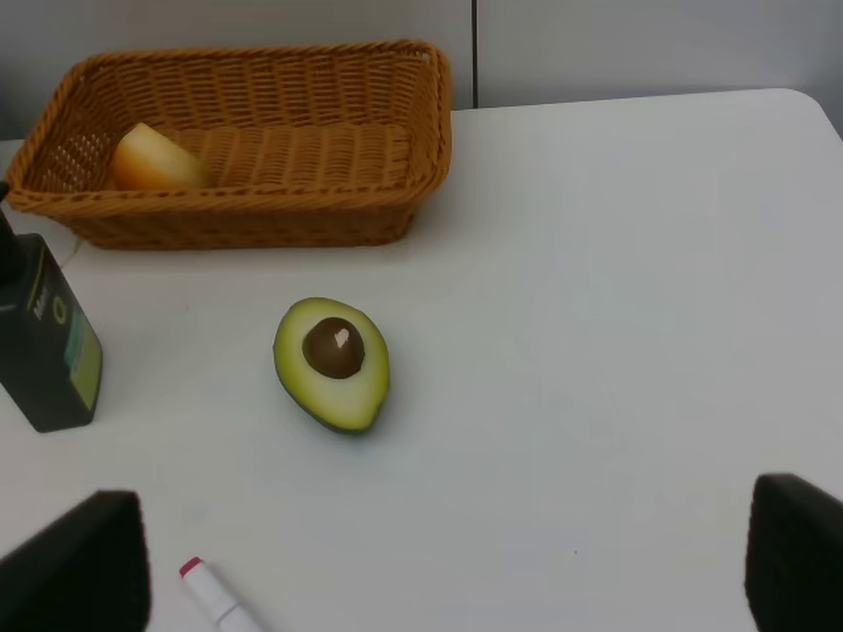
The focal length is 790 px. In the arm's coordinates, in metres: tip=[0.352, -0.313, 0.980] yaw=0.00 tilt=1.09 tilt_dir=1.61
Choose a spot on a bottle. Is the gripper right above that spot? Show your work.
Bottle: at (50, 352)
Where the gripper would land: below the picture
Offset right in the picture ≈ -0.218 m
Offset up in the picture ≈ 0.209 m
Picture right, in the arm's axes = (cos(yaw), sin(yaw)) = (cos(0.00), sin(0.00)) = (1.000, 0.000)
Picture up, in the arm's axes = (-sin(yaw), cos(yaw)) = (0.000, 1.000)
Move = offset right * picture right + offset up * picture up = -0.218 * (1.000, 0.000) + 0.209 * (0.000, 1.000) = (-0.218, 0.209) m
Goal = tip + move = (0.352, -0.313) + (-0.218, 0.209) = (0.134, -0.104) m
Length of the move = sqrt((-0.218)^2 + 0.209^2) = 0.302 m
Lined up (within 0.02 m)? 0.302 >= 0.02, so no
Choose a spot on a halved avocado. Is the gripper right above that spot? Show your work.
Halved avocado: at (332, 356)
Where the gripper would land: below the picture
Offset right in the picture ≈ -0.073 m
Offset up in the picture ≈ 0.215 m
Picture right, in the arm's axes = (cos(yaw), sin(yaw)) = (cos(0.00), sin(0.00)) = (1.000, 0.000)
Picture up, in the arm's axes = (-sin(yaw), cos(yaw)) = (0.000, 1.000)
Move = offset right * picture right + offset up * picture up = -0.073 * (1.000, 0.000) + 0.215 * (0.000, 1.000) = (-0.073, 0.215) m
Goal = tip + move = (0.352, -0.313) + (-0.073, 0.215) = (0.279, -0.098) m
Length of the move = sqrt((-0.073)^2 + 0.215^2) = 0.227 m
Lined up (within 0.02 m)? 0.227 >= 0.02, so no
